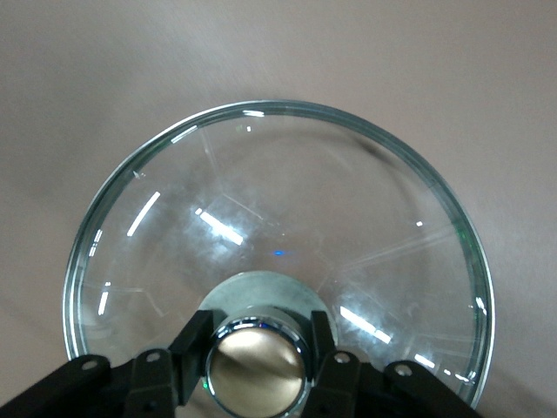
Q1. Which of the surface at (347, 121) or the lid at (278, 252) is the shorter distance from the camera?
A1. The surface at (347, 121).

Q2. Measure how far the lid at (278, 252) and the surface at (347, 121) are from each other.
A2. 93 mm.

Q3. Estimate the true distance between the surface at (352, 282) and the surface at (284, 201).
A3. 69 mm.

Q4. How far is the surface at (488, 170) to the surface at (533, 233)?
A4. 52 mm.

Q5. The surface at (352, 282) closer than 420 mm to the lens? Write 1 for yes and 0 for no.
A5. 1

